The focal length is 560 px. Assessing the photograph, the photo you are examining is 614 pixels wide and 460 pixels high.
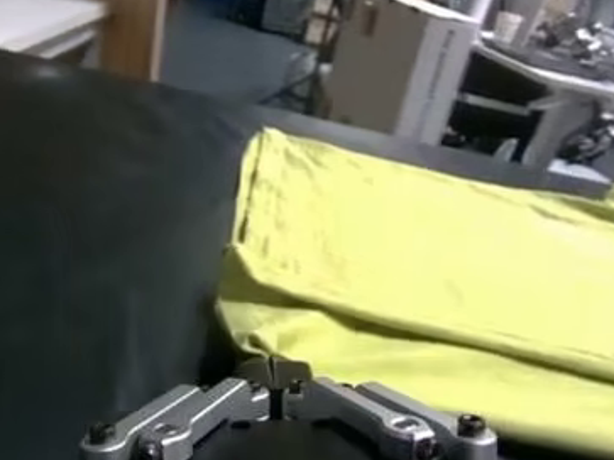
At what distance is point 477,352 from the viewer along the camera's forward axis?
0.296 meters

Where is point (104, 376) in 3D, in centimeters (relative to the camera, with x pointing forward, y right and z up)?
(21.6, -8.2, -5.9)

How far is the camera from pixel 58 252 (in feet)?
0.927

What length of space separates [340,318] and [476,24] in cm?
105.6

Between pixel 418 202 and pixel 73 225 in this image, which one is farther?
pixel 418 202

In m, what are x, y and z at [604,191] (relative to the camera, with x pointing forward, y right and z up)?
(0.639, 0.318, 0.041)

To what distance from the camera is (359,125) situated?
1.497m

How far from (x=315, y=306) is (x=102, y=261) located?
0.115 meters

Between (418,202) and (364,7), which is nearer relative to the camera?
(418,202)

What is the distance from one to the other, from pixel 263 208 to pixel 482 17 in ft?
5.580

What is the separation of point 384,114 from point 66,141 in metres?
1.011

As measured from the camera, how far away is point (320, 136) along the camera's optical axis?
57.6cm

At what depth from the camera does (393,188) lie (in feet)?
1.578

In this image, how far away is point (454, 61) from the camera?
120.9 cm

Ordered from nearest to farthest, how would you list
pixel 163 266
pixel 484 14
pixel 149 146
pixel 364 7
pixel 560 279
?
pixel 163 266
pixel 560 279
pixel 149 146
pixel 364 7
pixel 484 14

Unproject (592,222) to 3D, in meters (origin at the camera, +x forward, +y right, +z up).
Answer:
(0.523, 0.251, 0.006)

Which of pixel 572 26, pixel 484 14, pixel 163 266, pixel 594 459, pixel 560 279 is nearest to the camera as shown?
pixel 594 459

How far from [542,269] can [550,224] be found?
10.5 centimetres

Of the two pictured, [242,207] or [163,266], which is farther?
[242,207]

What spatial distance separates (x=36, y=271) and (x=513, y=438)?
24.1 centimetres

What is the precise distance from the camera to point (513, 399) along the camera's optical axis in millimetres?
279

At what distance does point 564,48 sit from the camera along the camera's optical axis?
103.42 inches

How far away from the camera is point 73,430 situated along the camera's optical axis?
18.9 cm
